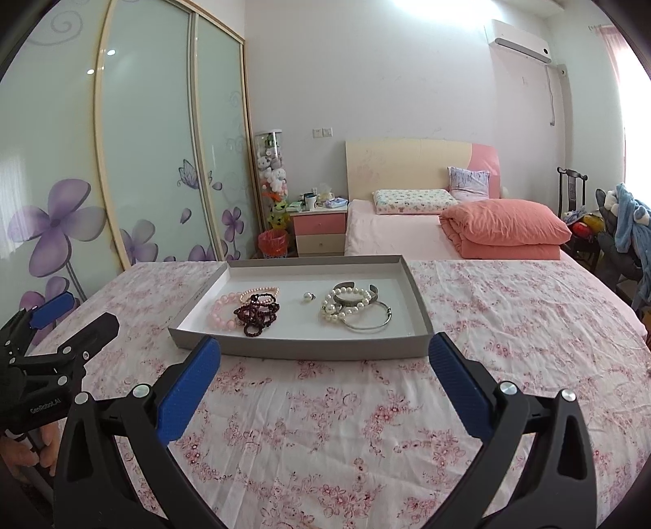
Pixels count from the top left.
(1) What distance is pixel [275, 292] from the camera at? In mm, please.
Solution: 393 mm
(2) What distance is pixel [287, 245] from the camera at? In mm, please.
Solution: 2133 mm
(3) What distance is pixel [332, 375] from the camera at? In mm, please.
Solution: 248 mm
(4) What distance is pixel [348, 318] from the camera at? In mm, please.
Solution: 331 mm
